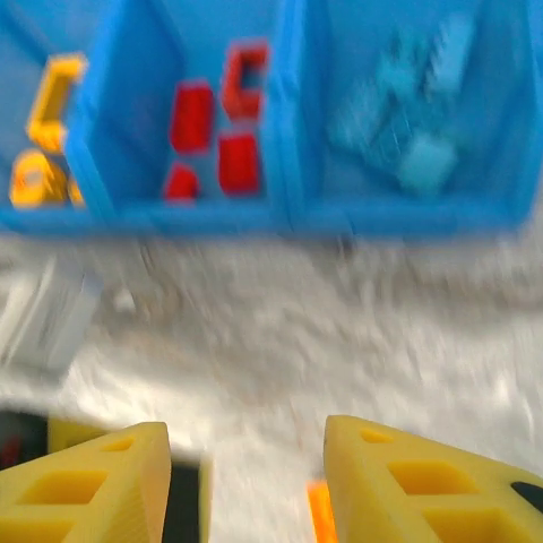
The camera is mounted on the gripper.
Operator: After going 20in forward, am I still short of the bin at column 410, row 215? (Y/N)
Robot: N
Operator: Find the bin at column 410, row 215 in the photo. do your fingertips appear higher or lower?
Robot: lower
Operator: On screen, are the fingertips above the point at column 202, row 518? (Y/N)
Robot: Y
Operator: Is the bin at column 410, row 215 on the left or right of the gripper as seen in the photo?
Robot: right
